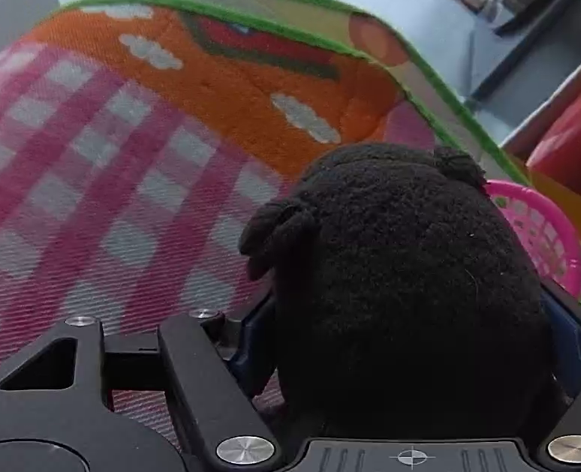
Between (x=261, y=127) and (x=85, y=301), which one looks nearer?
(x=85, y=301)

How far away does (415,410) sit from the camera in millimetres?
108

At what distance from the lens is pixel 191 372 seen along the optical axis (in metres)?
0.086

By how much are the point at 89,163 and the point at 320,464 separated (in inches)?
6.17

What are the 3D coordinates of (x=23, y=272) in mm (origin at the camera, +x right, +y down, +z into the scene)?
(-83, 13, 159)

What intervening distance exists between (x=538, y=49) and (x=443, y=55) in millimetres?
459

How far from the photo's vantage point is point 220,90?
24.6 cm

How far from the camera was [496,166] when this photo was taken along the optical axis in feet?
1.070

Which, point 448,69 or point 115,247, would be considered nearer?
point 115,247

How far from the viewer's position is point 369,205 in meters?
0.118

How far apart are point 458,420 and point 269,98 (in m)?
0.189

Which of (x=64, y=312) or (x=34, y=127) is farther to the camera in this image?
(x=34, y=127)

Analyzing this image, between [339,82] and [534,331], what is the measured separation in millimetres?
216

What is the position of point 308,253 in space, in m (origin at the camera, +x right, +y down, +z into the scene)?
(0.004, 0.004, 0.118)

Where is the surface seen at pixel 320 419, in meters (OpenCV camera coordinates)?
(0.005, 0.037, 0.110)

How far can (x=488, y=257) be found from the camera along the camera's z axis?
0.112m

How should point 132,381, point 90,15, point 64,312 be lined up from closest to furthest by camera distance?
point 132,381 → point 64,312 → point 90,15

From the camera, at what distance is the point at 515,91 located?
1279 mm

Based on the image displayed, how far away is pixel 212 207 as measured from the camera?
20.9cm

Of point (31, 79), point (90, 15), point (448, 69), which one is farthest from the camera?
point (448, 69)

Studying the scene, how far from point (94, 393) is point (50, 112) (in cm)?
15.0

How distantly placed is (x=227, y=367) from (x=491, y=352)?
0.053 metres

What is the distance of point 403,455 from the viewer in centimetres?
6.6
